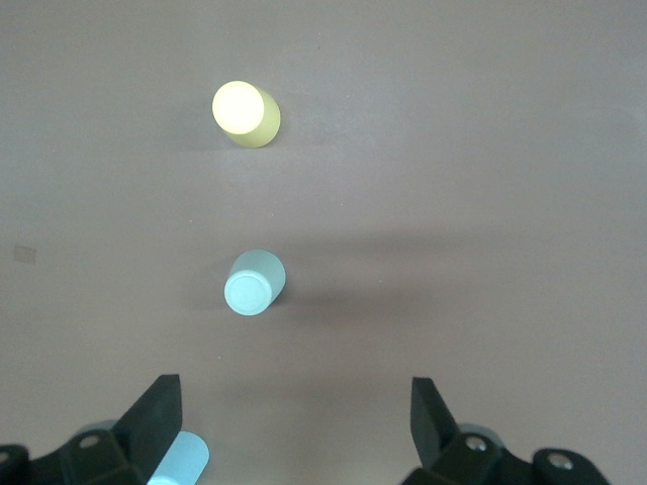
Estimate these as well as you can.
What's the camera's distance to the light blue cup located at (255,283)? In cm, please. 46.0 cm
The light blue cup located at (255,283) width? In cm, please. 6.5 cm
